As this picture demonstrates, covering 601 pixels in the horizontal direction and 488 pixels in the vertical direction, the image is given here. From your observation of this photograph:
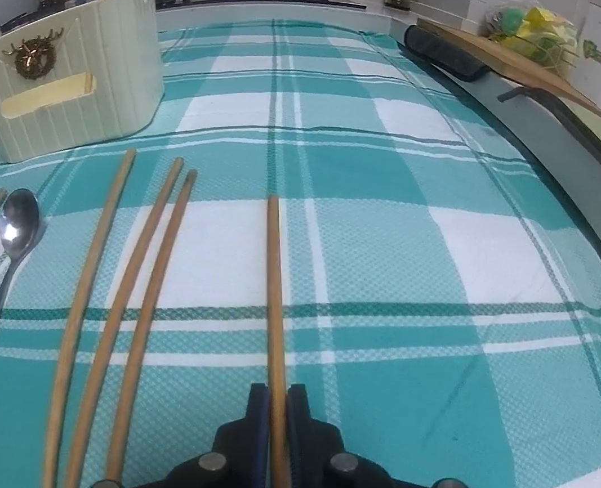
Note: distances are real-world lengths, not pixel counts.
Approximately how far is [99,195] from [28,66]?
13.6 cm

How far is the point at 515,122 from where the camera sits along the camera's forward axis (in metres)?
0.300

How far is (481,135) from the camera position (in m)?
0.318

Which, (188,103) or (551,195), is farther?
(188,103)

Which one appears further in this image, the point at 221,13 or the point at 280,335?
the point at 221,13

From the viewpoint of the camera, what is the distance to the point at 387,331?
0.145m

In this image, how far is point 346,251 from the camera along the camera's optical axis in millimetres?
176

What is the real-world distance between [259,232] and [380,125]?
175mm

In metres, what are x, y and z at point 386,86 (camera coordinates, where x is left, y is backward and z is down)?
(-0.102, -0.375, -0.190)

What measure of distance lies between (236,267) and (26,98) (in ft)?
0.781

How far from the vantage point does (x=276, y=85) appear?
0.346 m

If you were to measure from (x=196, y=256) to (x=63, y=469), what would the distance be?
116 mm

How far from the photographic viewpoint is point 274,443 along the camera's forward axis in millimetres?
106

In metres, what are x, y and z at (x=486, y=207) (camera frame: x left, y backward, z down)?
(-0.131, -0.220, -0.030)

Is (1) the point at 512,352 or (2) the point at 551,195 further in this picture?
(2) the point at 551,195

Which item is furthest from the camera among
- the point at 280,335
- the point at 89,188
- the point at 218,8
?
the point at 218,8

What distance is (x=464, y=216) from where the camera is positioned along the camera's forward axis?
8.20 inches

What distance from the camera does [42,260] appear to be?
0.157m

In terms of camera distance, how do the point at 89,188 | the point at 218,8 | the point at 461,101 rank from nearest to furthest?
the point at 89,188 < the point at 461,101 < the point at 218,8

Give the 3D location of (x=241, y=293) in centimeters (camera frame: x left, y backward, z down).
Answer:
(2.6, -15.2, 2.2)

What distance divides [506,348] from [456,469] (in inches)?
2.62

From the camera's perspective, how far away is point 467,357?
13.7 cm

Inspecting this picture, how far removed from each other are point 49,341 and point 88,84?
200 millimetres
